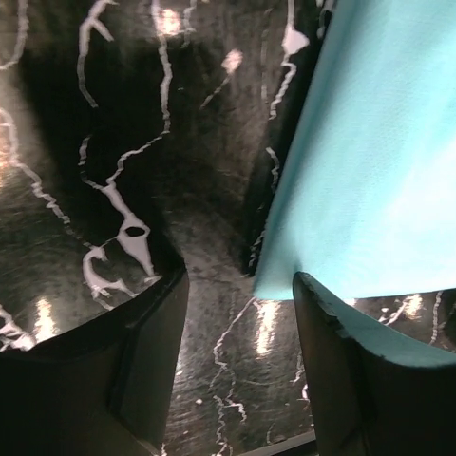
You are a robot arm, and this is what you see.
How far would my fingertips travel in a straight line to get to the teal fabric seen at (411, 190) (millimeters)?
around 78 millimeters
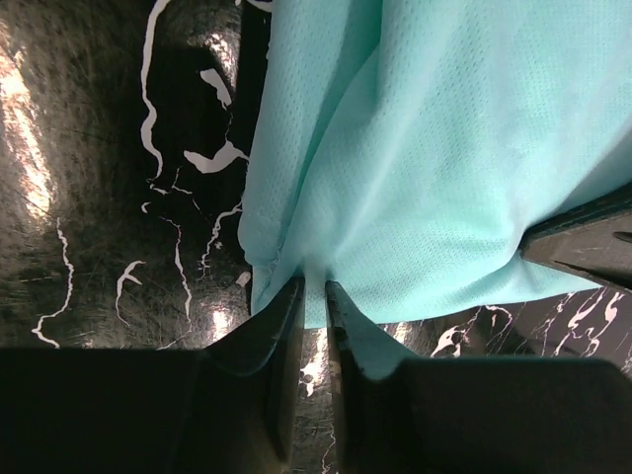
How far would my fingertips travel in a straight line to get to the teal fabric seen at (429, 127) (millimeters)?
around 72 millimeters
